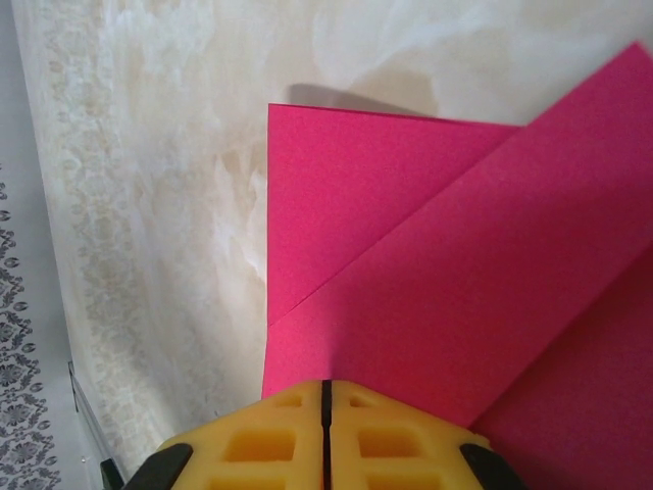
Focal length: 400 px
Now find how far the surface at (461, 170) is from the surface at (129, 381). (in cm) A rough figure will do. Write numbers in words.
Twenty-nine centimetres
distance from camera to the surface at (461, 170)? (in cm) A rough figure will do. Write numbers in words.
Six centimetres
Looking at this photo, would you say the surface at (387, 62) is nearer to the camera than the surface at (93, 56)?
Yes
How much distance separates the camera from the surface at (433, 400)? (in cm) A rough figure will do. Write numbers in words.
Seven centimetres
